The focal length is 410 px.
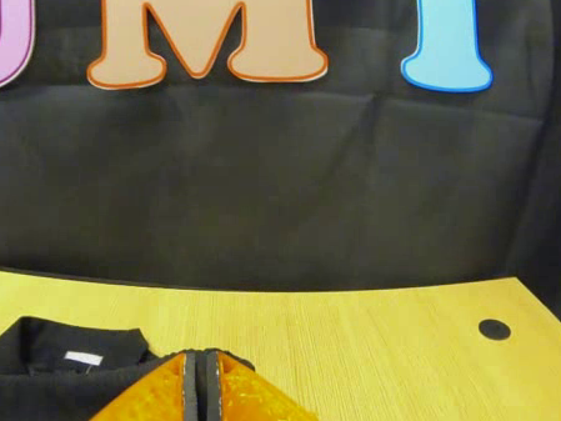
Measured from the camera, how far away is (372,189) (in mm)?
672

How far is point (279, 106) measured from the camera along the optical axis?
0.606 meters

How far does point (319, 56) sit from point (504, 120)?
0.355 meters

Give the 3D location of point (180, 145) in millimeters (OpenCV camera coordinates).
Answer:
(-150, -115, 609)

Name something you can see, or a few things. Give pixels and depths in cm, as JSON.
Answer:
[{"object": "table", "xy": [424, 376], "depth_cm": 44.7}, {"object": "collar", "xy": [80, 345], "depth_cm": 45.4}]

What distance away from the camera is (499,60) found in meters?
0.603

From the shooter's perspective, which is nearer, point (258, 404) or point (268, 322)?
point (258, 404)

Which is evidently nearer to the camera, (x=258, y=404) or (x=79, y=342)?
(x=258, y=404)

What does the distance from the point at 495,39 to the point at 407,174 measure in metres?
0.322

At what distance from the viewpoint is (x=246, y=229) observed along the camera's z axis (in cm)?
67.5

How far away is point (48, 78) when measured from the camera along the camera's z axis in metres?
0.534

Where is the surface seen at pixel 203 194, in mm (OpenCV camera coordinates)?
(-121, -30, 644)

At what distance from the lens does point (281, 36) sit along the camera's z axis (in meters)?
0.566

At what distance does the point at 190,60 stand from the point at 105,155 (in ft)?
0.704

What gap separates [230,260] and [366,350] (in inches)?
11.68

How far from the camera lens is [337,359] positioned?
486 mm

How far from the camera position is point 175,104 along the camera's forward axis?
0.583 metres

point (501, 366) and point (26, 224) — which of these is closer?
point (501, 366)
